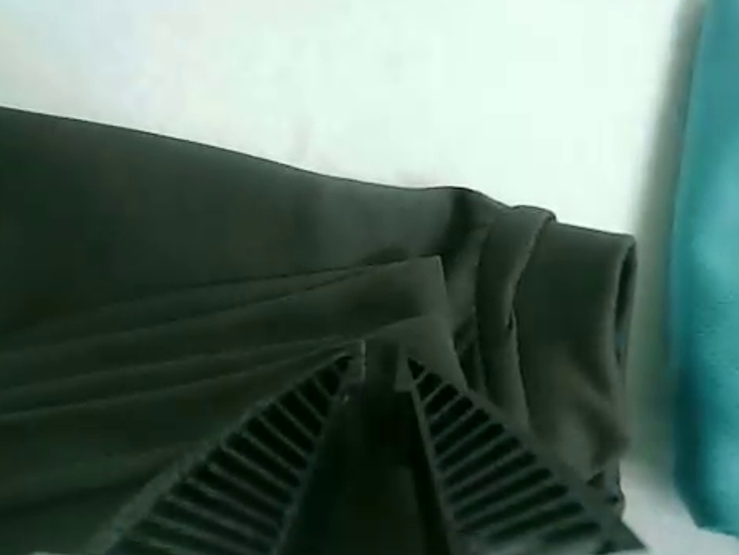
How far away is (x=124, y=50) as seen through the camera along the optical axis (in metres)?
0.173

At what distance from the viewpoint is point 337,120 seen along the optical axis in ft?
0.558

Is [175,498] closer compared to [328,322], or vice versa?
[175,498]

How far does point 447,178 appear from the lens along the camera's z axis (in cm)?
16.7

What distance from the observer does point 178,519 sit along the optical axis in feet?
0.293

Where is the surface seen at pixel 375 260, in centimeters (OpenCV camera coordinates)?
(0.1, -0.4, 15.4)

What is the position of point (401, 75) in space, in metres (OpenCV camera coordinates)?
(0.008, -0.049, 0.174)

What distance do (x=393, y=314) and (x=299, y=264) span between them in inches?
0.91

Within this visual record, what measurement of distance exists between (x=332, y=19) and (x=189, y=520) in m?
0.128

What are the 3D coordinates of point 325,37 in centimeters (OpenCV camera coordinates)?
(-1.1, -5.9, 17.6)

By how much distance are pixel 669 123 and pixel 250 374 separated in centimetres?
11.6

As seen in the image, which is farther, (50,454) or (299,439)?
(50,454)

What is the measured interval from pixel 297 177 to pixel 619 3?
9.6 centimetres

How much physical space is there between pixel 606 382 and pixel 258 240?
0.257 ft

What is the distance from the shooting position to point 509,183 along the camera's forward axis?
167 millimetres

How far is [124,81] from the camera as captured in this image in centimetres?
17.1

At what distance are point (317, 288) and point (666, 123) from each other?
0.096 metres

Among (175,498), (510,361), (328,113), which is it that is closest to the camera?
(175,498)

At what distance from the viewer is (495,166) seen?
6.62 inches

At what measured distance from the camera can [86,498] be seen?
144 millimetres

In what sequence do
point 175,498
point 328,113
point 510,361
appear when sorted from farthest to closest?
point 328,113
point 510,361
point 175,498

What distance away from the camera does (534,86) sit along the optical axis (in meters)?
0.174

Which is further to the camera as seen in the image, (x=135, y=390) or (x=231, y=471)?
(x=135, y=390)
